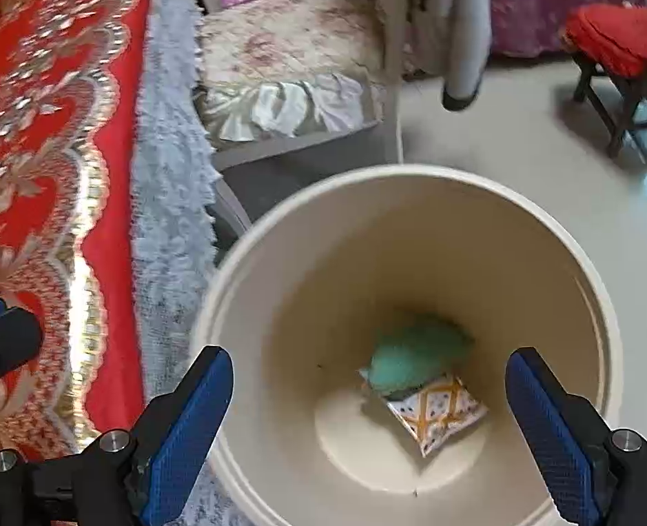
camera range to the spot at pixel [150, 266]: 30cm.
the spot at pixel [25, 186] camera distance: 29cm.
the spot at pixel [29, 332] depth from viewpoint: 12cm.
